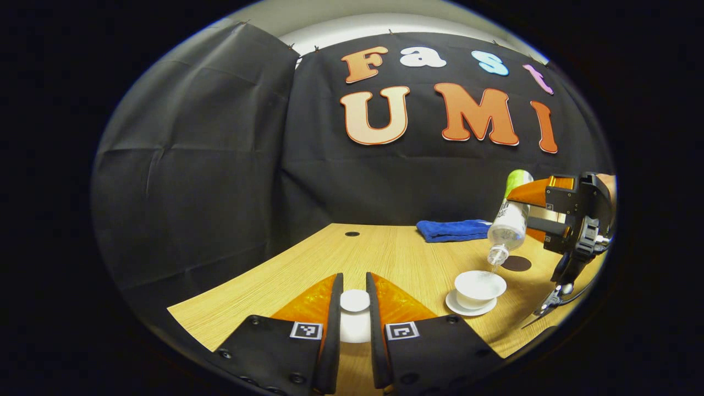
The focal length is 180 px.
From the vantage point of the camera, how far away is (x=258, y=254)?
25.73 inches

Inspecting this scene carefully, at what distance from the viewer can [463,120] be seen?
57.1 centimetres

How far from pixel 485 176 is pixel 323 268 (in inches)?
28.78

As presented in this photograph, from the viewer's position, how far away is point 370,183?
77.0 cm

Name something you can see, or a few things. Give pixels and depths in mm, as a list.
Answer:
- teacup lid (355, 316): 88 mm
- worktop (385, 258): 455 mm

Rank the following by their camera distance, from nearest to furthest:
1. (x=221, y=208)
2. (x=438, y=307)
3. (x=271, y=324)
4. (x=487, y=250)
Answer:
(x=271, y=324) < (x=438, y=307) < (x=487, y=250) < (x=221, y=208)

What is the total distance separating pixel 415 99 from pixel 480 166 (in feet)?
1.44

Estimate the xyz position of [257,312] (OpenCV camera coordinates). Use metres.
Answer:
(-0.158, 0.212, 0.203)

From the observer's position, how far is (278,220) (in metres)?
0.82

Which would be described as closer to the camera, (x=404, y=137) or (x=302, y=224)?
(x=404, y=137)

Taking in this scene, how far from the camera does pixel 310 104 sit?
32.05 inches

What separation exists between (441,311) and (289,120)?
109.1 centimetres

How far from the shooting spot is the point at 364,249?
0.53 metres

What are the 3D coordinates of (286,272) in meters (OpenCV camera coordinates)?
(-0.156, 0.192, 0.361)

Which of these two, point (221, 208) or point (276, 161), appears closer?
point (221, 208)

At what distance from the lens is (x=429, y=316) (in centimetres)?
7.4

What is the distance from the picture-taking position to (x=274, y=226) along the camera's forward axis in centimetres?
78.6

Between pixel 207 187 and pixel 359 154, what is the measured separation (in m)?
0.64
